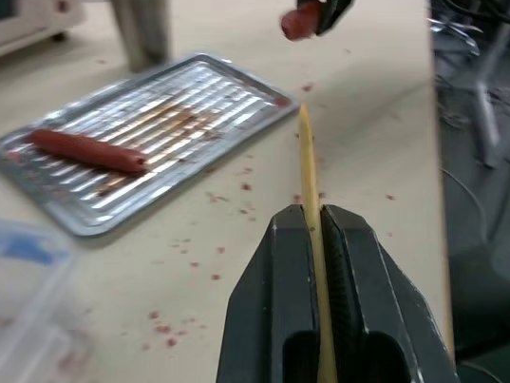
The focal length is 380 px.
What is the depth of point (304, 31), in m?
0.31
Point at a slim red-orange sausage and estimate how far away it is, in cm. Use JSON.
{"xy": [78, 147], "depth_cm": 27.5}
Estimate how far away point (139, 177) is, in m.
0.27
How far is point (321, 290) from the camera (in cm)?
7.6
